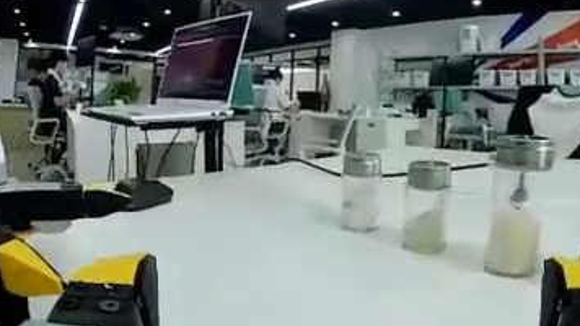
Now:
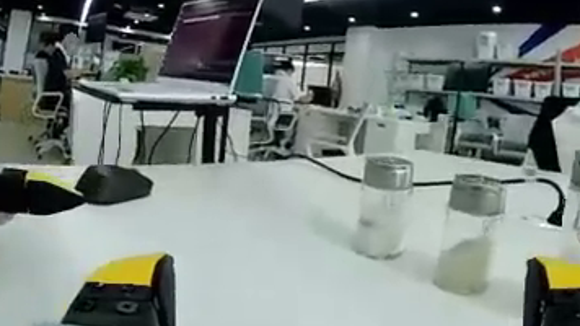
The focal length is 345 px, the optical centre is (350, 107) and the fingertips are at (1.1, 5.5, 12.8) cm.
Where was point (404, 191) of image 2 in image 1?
[375, 178]
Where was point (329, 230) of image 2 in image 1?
[322, 216]
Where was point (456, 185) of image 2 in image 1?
[412, 168]
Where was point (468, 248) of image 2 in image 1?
[434, 222]
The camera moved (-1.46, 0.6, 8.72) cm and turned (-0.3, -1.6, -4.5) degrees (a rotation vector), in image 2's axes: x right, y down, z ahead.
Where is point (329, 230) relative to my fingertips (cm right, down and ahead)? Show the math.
Same point in image 1: (322, 216)
Lens distortion: too large to triangulate
Depth by eye ≈ 35.0 cm
Right of the camera ≈ -2.2 cm
Down from the camera ≈ 13.1 cm
Offset = (right, down, depth) - fingertips = (-2.2, 13.1, 35.0) - (1.1, 5.5, 12.8) = (-3.3, 7.6, 22.2) cm
Between the fingers? no
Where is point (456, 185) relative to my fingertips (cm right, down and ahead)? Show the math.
Same point in image 1: (412, 168)
Lens distortion: too large to triangulate
Depth by eye ≈ 24.6 cm
Right of the camera ≈ 8.0 cm
Down from the camera ≈ 5.8 cm
Offset = (right, down, depth) - fingertips = (8.0, 5.8, 24.6) - (1.1, 5.5, 12.8) = (6.9, 0.3, 11.8) cm
Between the fingers? no
